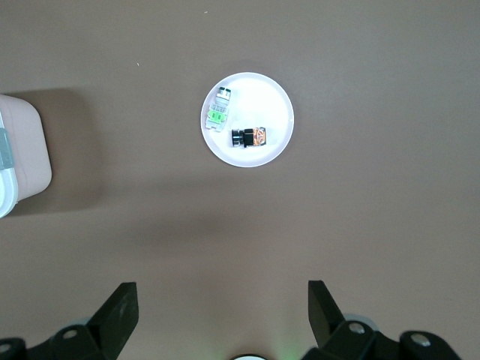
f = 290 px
For the box located at (19, 150) to be centred across the width of the image, it must move to the right.
In the photo, the box located at (19, 150) appears, relative to the orange switch located at (250, 136), more to the left.
Which way the box located at (19, 150) moves to reach the small pink plate located at (263, 94), left or right in the image: right.
The green-and-white switch located at (219, 113) reaches the box located at (19, 150) after moving, by the camera's directions, 35.0 cm left, 7.6 cm down and 5.2 cm back.
In this shot, the vertical image direction of the small pink plate located at (263, 94) with respect to the box located at (19, 150) is up.
